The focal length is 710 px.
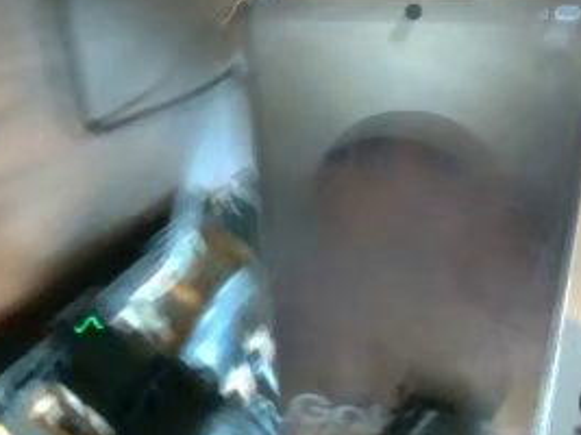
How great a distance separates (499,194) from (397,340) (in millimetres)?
55

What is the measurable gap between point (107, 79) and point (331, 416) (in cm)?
23.8

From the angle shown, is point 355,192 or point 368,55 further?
point 355,192

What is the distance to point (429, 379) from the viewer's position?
0.208 m

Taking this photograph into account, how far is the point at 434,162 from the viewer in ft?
0.558

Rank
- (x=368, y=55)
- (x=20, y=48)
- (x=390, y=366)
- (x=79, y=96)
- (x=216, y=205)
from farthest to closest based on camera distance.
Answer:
1. (x=216, y=205)
2. (x=79, y=96)
3. (x=20, y=48)
4. (x=390, y=366)
5. (x=368, y=55)

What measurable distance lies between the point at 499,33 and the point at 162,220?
0.516 metres

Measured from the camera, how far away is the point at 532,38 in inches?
5.83

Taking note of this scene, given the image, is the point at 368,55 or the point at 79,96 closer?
the point at 368,55

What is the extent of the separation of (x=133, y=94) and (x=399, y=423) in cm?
28.1

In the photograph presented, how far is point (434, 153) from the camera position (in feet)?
0.554

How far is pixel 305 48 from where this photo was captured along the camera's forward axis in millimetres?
159

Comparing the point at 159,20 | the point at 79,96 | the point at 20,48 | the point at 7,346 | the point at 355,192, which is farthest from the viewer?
the point at 7,346

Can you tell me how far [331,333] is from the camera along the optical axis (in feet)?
0.684

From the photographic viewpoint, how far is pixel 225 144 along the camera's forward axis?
2.207 ft

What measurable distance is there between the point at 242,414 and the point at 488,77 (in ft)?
1.130

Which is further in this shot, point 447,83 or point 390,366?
point 390,366

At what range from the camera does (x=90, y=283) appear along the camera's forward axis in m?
0.548

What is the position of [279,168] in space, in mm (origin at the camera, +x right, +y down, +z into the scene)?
(-3, -13, 180)

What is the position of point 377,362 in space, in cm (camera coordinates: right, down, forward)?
(2.5, 4.1, 21.0)

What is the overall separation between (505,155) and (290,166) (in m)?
0.052

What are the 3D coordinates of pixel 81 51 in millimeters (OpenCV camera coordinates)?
(-103, -82, 339)

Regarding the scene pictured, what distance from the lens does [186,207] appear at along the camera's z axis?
67.6 centimetres
